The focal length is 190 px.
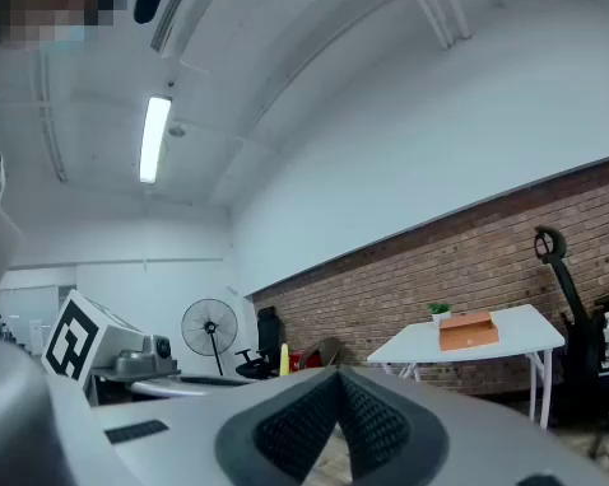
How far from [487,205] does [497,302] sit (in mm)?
659

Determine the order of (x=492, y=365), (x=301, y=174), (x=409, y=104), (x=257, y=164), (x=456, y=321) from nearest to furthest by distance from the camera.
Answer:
(x=456, y=321) → (x=492, y=365) → (x=409, y=104) → (x=301, y=174) → (x=257, y=164)

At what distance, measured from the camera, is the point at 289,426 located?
54 millimetres

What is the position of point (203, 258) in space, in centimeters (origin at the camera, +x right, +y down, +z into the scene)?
(-177.4, 24.0, 326.1)

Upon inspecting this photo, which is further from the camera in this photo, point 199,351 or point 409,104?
point 199,351

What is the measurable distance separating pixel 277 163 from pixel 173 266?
7.508 ft

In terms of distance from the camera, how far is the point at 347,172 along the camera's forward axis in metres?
1.716

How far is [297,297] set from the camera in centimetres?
235.1

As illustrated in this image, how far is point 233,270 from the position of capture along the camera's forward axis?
348.7cm

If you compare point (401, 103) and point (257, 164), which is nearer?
point (401, 103)

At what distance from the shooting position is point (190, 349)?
2550 millimetres

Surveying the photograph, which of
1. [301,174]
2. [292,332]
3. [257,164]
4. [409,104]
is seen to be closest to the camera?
[409,104]

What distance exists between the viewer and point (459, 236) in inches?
42.55

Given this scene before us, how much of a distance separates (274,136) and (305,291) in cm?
204.6

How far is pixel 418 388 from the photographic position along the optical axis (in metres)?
0.058

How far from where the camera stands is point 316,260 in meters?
1.934

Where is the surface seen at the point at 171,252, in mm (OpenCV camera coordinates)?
(-2229, 101, 3001)

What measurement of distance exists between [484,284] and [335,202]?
1396 millimetres

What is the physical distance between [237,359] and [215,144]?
10.532ft

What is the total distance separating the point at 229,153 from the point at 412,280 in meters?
2.808

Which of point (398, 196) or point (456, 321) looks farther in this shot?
point (398, 196)

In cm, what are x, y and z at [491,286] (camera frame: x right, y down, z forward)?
(120.2, 24.8, 87.6)

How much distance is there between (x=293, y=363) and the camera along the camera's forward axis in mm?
2029
